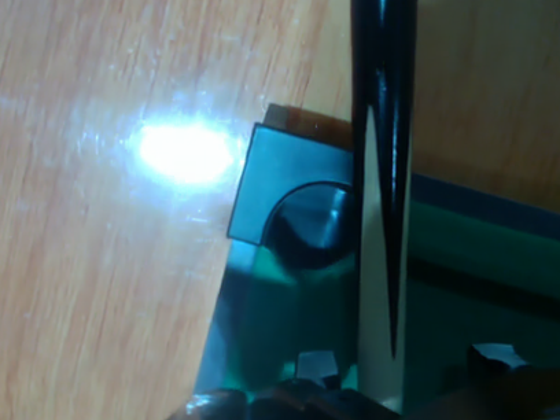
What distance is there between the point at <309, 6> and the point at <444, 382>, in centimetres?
16 cm

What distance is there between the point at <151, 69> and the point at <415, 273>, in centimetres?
14 cm

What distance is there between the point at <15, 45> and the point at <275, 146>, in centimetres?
14 cm

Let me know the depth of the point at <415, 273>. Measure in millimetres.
224 mm

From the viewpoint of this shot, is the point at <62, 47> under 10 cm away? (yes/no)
no

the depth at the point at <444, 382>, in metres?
0.23 m

